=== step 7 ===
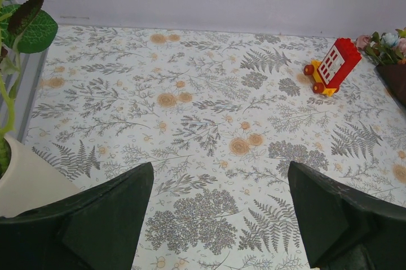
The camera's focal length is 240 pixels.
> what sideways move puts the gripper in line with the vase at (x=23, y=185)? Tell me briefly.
It comes to 6.3 in left.
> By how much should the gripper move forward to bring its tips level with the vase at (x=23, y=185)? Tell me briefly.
About 0.5 in.
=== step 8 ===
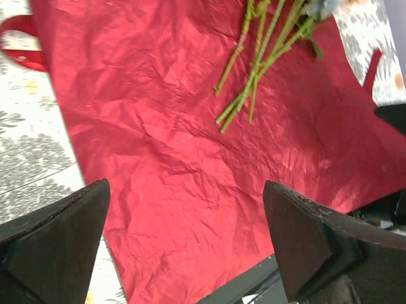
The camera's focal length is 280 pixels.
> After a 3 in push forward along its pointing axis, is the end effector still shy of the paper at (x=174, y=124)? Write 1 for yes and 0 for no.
1
